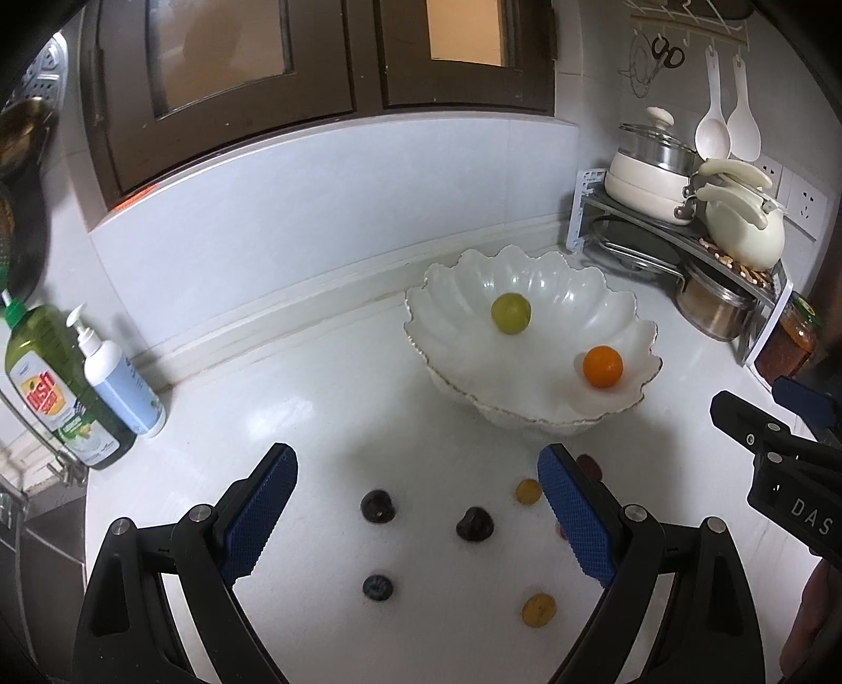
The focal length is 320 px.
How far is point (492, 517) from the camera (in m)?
0.237
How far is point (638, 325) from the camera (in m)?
0.312
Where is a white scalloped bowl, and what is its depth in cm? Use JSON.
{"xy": [621, 321], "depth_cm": 33.7}
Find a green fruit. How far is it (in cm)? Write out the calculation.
Location: (511, 313)
Endpoints: (511, 292), (511, 334)
Apparent size = 334 - 292 = 42 px
Real size ~ 5.0 cm
Distance from the camera = focal length * real size / apparent size = 320 * 5.0 / 42 = 38.1 cm
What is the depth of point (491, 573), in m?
0.204
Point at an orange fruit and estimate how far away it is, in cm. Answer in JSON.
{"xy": [603, 366], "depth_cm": 29.3}
